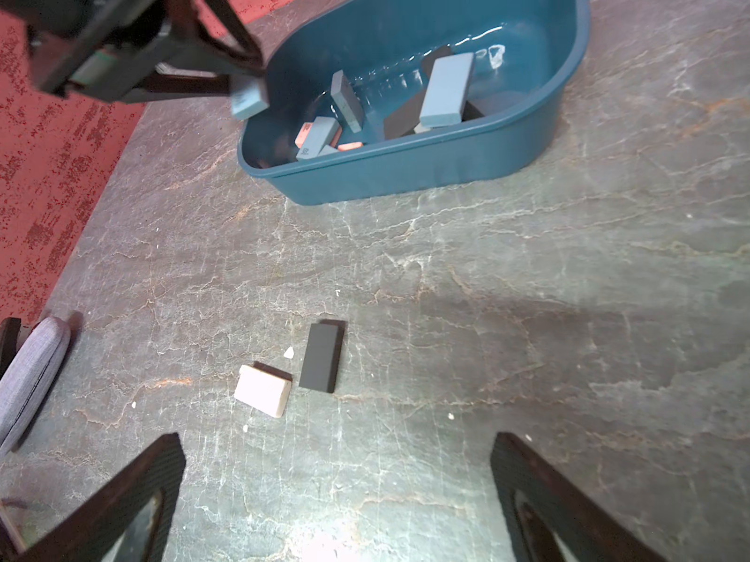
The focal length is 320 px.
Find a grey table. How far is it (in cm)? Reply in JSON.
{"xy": [573, 292], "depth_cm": 17.6}
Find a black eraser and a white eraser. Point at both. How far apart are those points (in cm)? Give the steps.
Black eraser: at (320, 357), depth ≈ 22.7 cm
White eraser: at (263, 390), depth ≈ 23.9 cm
Difference in the image plane ≈ 5.1 cm
Depth difference = 23.9 - 22.7 = 1.2 cm
Distance = √(difference in the image plane² + depth difference²) = √(5.1² + 1.2²) = 5.2 cm
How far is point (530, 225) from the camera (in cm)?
20.0
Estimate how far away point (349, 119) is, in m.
0.291
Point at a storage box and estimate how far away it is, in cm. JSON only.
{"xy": [403, 169], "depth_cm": 21.4}
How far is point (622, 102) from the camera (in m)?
0.199
